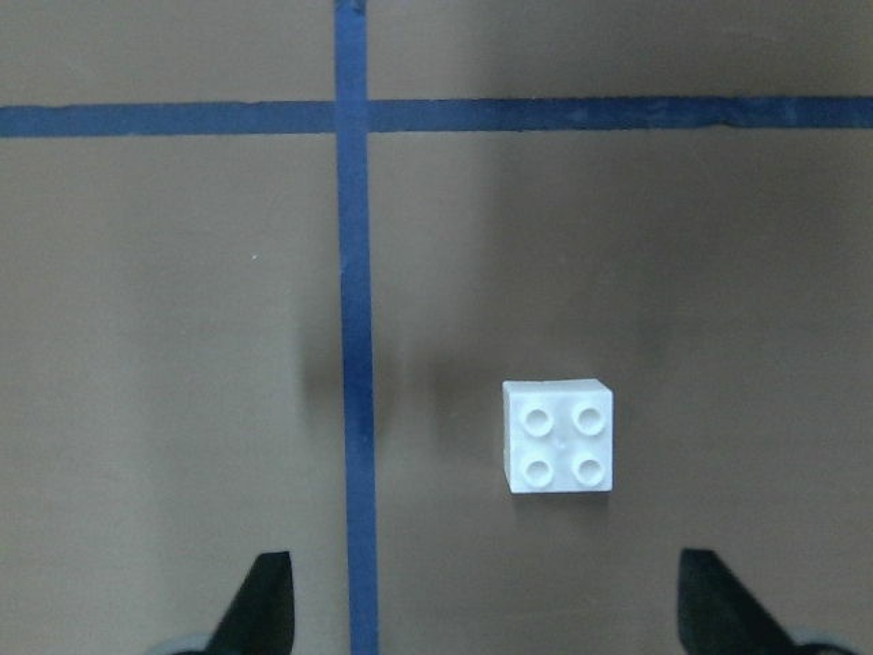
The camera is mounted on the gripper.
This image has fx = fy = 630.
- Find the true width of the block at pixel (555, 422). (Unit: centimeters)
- Roughly 3.2cm.
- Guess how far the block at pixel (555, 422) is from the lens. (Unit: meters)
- Roughly 0.192m.
